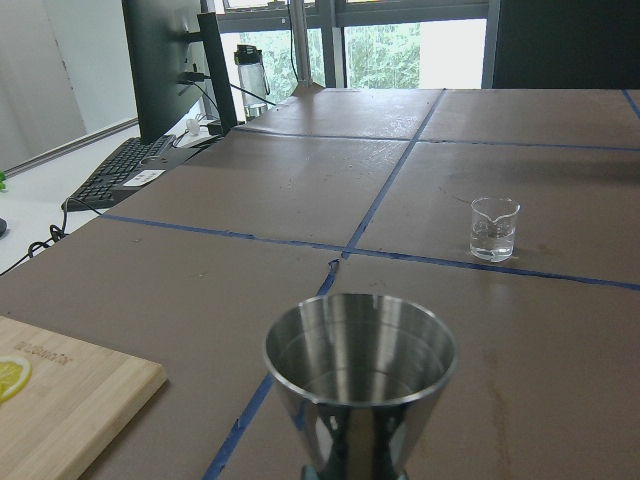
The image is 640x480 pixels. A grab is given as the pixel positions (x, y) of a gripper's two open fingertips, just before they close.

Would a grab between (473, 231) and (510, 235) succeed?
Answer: No

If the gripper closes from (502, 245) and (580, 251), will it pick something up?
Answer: No

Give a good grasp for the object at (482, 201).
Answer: [[459, 226], [525, 232]]

